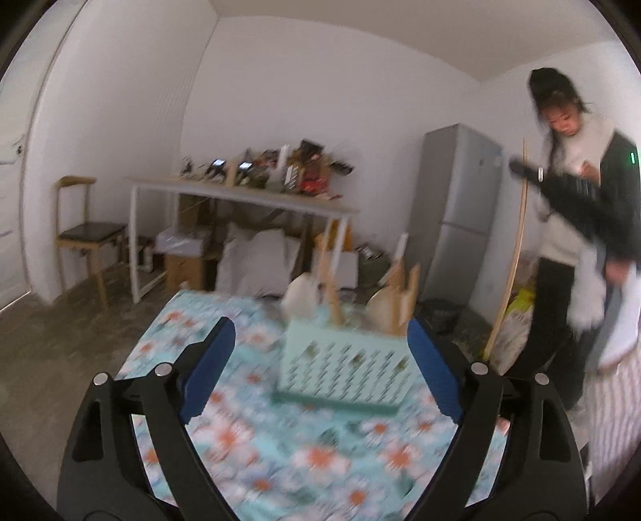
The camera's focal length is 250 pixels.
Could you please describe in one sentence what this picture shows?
A gripper is positioned before a mint-green basket holding wooden utensils on a floral cloth, while a person stands to the right in a room with a cluttered table, a chair and a grey refrigerator.
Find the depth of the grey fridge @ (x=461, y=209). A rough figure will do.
roughly 1.8 m
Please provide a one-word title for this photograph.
Utensils
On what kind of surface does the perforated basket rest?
It rests on a light blue cloth with a floral pattern.
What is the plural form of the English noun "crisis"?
The plural form of "crisis" is "crises".
